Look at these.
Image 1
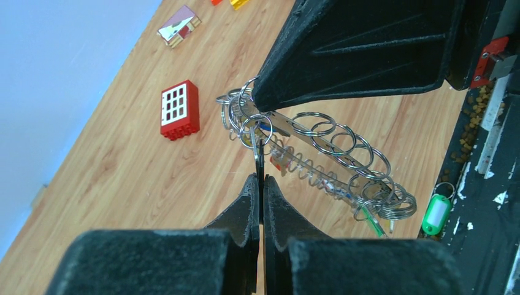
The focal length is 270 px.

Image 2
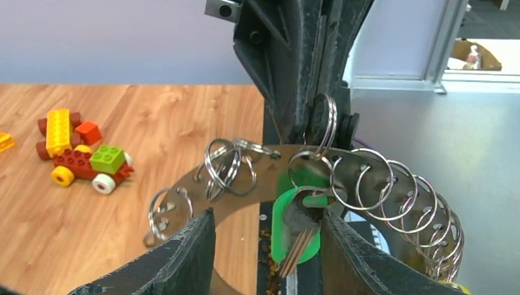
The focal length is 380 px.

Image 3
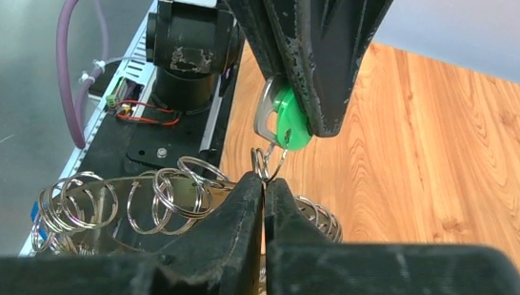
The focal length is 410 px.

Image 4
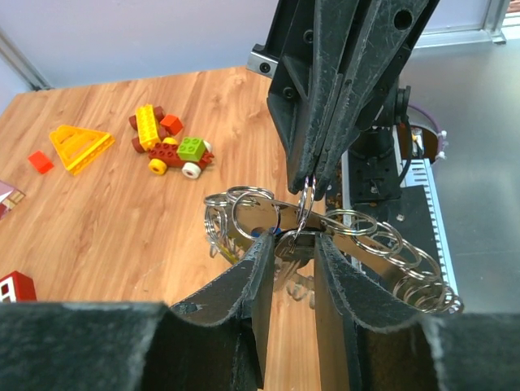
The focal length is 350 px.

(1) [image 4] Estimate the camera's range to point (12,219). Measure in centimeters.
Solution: 62.1
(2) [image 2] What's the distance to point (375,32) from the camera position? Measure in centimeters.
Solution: 70.3
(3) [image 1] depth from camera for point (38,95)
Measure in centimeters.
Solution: 54.7
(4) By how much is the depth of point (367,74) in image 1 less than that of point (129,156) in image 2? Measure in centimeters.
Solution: 45.7
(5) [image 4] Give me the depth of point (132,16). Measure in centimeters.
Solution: 74.3
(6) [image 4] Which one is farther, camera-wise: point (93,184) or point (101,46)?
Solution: point (101,46)
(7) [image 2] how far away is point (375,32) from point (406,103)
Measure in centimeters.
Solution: 14.5
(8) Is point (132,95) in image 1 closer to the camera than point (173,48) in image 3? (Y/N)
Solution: N
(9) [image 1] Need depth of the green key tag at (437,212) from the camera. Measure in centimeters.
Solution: 30.5
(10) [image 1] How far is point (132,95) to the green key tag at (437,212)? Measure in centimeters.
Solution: 60.9
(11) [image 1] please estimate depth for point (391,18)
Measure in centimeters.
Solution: 9.7
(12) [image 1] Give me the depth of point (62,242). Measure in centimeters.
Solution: 51.6
